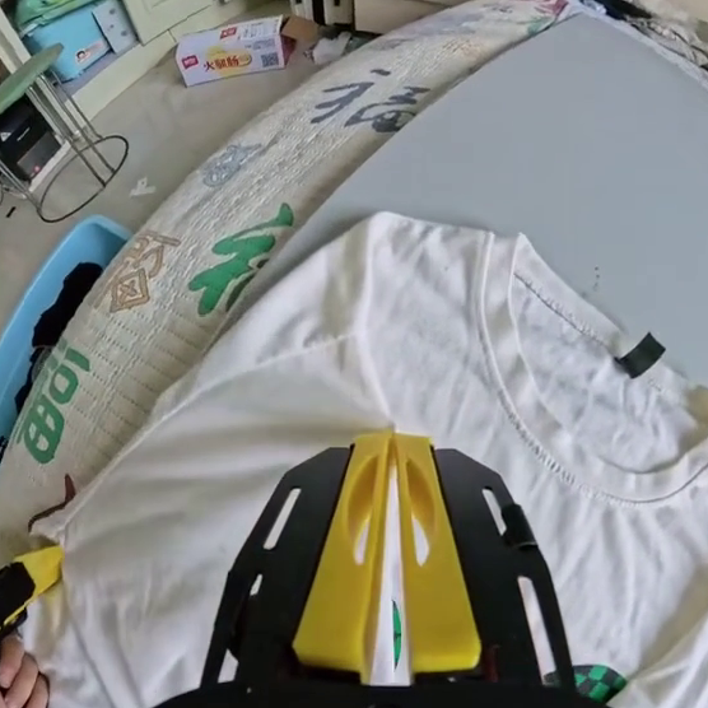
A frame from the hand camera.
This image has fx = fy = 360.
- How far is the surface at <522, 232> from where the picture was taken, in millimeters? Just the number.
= 229
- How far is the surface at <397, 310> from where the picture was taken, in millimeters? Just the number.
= 205
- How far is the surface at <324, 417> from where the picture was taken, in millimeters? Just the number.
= 185
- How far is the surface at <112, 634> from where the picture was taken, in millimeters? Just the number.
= 146
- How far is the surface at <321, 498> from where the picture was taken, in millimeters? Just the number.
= 86
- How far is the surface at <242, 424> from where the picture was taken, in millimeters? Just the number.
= 186
